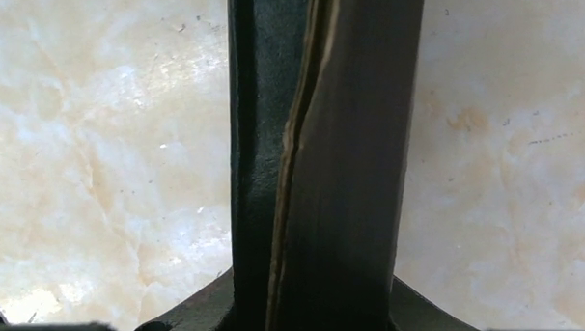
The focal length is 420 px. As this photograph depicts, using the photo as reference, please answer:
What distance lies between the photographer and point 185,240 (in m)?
0.171

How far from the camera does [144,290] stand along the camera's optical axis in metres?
0.177

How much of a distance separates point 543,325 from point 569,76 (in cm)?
11.0

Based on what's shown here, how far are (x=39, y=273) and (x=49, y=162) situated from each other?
0.159 feet

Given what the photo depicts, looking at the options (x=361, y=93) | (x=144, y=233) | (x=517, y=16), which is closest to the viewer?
(x=361, y=93)

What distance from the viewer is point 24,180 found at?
16.7 cm

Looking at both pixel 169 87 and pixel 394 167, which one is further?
pixel 169 87

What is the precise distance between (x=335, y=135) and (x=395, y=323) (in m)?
0.039

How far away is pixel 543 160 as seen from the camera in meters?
0.160

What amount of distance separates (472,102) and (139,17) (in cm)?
12.5

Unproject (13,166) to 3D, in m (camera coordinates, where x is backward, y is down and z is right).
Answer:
(-0.166, 0.001, -0.106)

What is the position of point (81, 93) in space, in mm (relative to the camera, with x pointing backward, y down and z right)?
(-159, -26, -77)

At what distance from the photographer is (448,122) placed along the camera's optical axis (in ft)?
0.518

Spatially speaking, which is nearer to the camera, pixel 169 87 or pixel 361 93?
pixel 361 93

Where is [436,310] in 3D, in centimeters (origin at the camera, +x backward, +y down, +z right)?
(-8.2, 3.0, 2.9)

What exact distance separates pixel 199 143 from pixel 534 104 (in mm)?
130

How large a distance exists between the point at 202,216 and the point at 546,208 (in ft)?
0.465

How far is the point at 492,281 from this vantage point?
0.173 meters

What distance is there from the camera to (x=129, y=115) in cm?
16.0

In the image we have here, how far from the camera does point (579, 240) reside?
0.168 metres

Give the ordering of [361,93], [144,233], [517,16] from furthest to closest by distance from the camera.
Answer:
[144,233] > [517,16] > [361,93]

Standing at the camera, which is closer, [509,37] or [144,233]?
[509,37]

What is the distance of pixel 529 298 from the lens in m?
0.175
